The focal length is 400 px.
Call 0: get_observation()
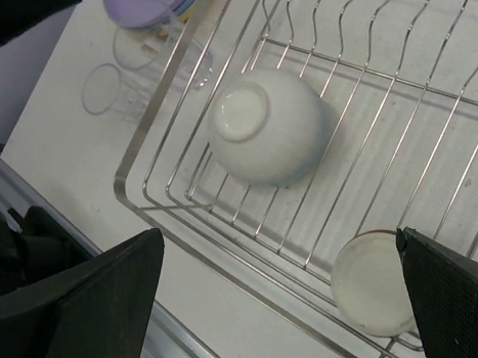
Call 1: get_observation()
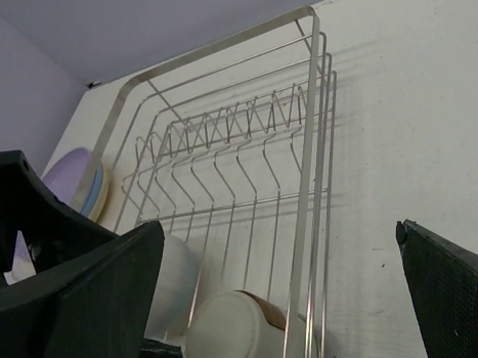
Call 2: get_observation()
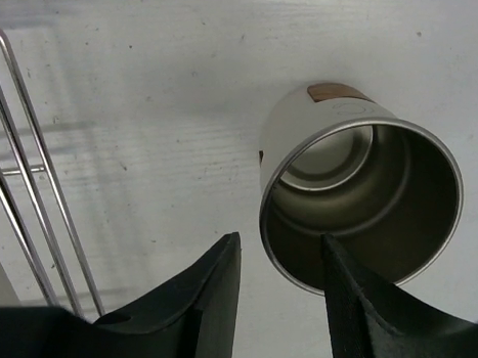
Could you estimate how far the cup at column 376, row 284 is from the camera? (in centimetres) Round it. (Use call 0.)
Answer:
About 25 centimetres from the camera.
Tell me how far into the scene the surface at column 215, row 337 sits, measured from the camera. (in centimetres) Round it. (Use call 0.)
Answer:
Roughly 43 centimetres from the viewpoint.
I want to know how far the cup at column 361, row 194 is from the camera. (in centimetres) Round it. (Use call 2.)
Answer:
It's 21 centimetres away.
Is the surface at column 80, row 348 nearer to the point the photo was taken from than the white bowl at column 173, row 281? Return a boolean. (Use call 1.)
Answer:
true
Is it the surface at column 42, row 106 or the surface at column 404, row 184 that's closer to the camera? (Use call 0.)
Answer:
Closer: the surface at column 404, row 184
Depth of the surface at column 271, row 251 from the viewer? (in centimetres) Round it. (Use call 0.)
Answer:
Looks like 41 centimetres.
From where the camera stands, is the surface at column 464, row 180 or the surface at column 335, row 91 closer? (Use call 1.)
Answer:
It's the surface at column 464, row 180.
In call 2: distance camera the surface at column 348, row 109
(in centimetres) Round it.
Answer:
Somewhere near 15 centimetres.
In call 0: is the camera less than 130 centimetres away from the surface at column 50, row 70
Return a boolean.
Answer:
true
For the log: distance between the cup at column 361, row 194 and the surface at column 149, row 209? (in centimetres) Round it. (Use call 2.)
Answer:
My estimate is 12 centimetres.
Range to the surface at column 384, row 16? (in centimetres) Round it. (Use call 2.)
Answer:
19 centimetres from the camera.
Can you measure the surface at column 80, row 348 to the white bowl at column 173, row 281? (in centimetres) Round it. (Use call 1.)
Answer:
Around 32 centimetres.
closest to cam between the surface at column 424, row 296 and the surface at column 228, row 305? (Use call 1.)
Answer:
Closer: the surface at column 424, row 296
